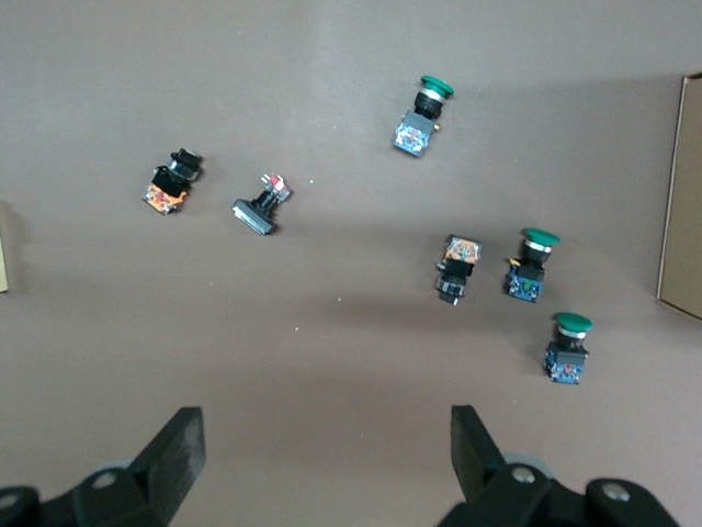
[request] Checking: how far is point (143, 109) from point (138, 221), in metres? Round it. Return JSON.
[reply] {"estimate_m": 0.13}
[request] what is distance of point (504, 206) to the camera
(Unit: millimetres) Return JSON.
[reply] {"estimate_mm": 484}
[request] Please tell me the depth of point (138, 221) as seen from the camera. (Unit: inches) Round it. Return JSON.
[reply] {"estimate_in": 21}
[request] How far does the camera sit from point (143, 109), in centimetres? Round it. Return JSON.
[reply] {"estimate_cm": 49}
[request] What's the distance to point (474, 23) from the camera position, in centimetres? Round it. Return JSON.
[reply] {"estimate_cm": 45}
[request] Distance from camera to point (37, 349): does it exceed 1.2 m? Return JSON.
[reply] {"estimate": false}
